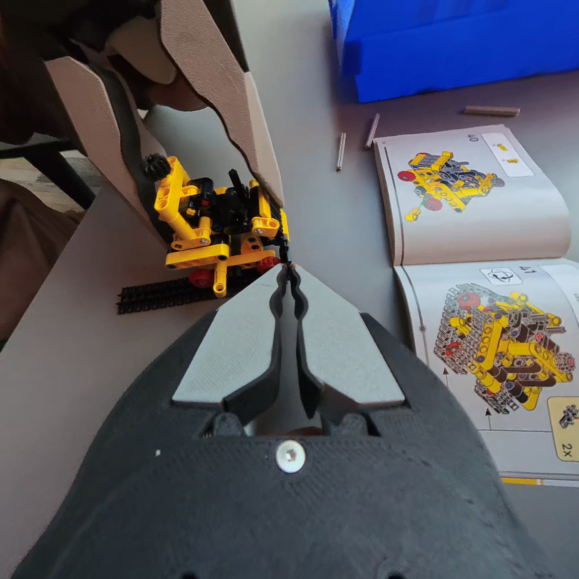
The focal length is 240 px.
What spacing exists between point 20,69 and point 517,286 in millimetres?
281

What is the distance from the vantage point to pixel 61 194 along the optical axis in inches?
50.04

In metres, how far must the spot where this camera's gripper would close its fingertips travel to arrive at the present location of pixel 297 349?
0.07

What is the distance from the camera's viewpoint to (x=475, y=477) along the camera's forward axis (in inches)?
1.98

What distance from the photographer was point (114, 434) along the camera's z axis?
0.186 ft

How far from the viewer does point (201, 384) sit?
68mm

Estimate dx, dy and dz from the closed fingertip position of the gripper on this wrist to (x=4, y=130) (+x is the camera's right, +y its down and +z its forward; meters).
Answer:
(-0.294, -0.150, 0.097)

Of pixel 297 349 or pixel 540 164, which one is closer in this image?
pixel 297 349

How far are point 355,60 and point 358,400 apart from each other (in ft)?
0.82

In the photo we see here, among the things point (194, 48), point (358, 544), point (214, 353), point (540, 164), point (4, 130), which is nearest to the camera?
point (358, 544)

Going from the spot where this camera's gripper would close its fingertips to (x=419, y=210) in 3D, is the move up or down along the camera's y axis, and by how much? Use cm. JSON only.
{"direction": "up", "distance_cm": 3.8}

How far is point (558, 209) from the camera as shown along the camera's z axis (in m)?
0.15

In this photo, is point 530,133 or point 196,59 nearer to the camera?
point 196,59

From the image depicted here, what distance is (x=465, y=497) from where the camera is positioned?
0.146 ft

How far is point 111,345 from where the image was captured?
0.17 meters

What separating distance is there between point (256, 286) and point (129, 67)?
15.9cm

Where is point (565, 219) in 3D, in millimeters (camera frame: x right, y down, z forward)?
(166, -42, 146)

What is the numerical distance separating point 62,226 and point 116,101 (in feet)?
0.97

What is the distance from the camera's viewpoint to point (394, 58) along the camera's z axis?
0.19 meters

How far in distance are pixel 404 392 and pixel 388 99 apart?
0.27 metres

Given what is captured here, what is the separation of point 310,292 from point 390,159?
0.14 meters

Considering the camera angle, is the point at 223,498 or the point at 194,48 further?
the point at 194,48

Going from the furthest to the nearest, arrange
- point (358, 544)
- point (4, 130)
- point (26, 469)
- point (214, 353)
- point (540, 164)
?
point (4, 130) → point (540, 164) → point (26, 469) → point (214, 353) → point (358, 544)

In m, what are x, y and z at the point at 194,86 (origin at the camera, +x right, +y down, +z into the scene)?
(-0.046, -0.097, 0.116)

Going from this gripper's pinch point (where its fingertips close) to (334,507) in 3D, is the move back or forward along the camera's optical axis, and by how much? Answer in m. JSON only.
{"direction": "back", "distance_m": 0.110}

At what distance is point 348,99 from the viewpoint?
23.4 centimetres

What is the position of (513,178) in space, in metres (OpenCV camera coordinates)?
(0.150, -0.075, 0.163)
